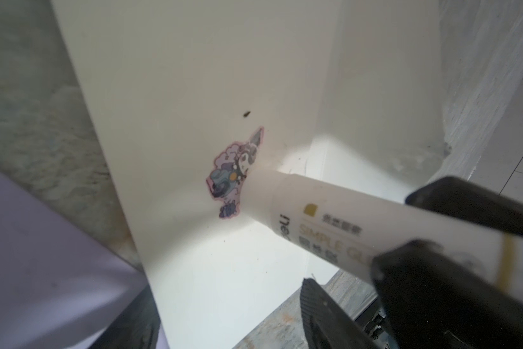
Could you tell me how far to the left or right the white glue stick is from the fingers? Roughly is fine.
0.03 metres to the right

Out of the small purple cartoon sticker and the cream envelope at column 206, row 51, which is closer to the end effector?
The small purple cartoon sticker

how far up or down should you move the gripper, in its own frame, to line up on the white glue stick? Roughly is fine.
0.05 metres up

